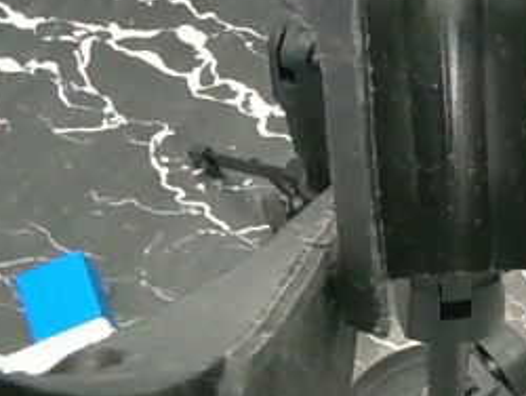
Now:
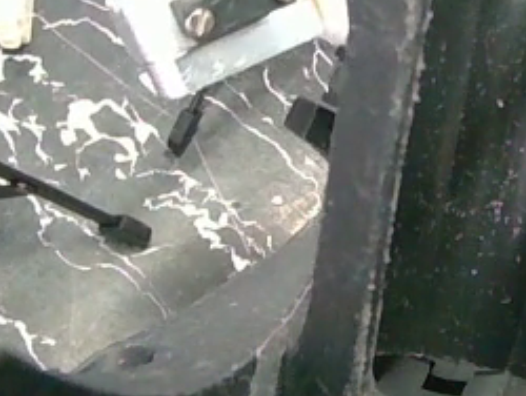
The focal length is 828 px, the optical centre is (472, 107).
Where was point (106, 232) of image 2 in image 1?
out of view
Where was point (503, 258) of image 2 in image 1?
moved
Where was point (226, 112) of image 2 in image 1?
hidden
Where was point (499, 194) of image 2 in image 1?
moved
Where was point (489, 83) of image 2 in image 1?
moved
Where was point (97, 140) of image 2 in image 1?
out of view
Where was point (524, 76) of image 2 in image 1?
moved
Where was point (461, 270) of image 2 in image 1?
moved
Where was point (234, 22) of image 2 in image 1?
moved
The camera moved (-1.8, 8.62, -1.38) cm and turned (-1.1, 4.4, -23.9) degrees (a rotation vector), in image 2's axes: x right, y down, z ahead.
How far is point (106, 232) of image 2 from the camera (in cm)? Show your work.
Same point in image 1: out of view, so can't triangulate
Depth ≈ 37.4 cm
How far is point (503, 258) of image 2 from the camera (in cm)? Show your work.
Same point in image 1: it moved, so can't triangulate
Depth ≈ 8.7 cm
